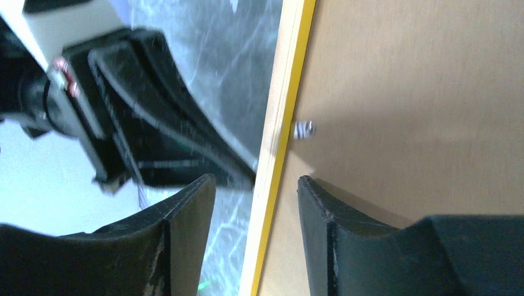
sideways alignment to the brown backing board at 411,92 (cm)	right: 7
distance from camera to the brown backing board at 411,92 (cm)	11
